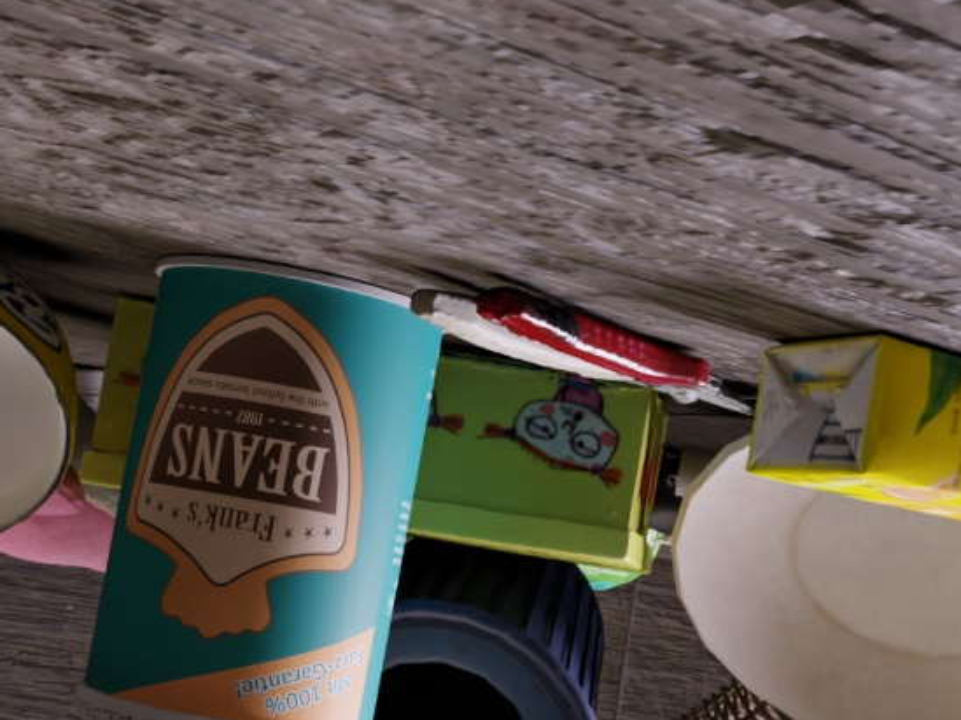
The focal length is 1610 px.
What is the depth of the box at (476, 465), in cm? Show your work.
Edge pixels: (98, 394), (655, 498)
Real size ≈ 23.4 cm
Size in the image = √((655 - 98)² + (498 - 394)²) = 567 px
Distance = focal length · real size / size in the image = 1610 · 23.4 / 567 = 66.4 cm
